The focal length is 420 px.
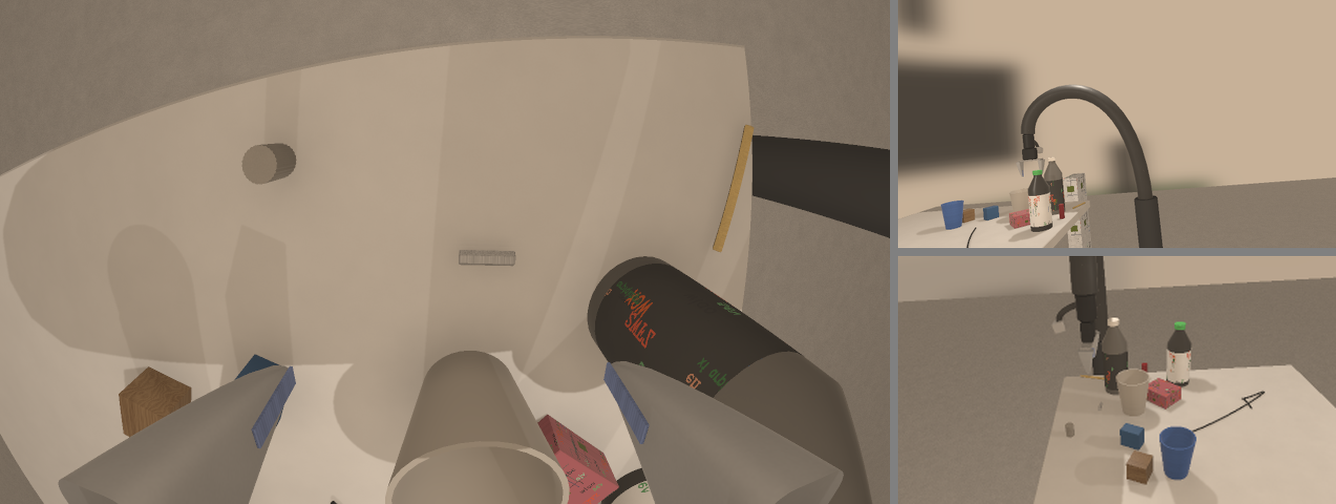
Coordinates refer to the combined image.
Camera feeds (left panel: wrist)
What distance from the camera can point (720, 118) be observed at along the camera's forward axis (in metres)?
0.214

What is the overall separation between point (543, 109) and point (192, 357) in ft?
0.922

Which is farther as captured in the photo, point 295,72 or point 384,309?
point 384,309

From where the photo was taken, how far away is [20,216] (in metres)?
0.228

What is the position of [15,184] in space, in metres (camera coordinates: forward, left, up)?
(0.221, 0.363, 0.056)

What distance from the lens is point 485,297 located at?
0.801 ft

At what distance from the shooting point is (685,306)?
0.554 ft

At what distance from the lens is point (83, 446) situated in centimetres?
29.3

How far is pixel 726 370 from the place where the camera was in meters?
0.123

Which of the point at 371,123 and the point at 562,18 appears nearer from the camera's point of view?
the point at 371,123

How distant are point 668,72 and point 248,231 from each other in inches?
10.47

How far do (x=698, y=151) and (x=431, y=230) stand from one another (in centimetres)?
16.9

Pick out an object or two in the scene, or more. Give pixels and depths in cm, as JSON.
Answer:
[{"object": "cube", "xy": [151, 400], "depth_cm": 23.3}, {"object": "cap", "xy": [267, 163], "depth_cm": 19.4}, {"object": "bottle", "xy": [725, 361], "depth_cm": 12.7}, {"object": "cup", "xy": [474, 416], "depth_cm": 17.4}]

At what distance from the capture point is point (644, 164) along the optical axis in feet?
0.730

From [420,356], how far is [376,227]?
84 mm

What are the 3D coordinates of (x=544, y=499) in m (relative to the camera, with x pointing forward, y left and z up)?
(0.182, -0.050, -0.123)

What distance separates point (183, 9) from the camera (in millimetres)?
917

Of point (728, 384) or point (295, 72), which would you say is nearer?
point (728, 384)
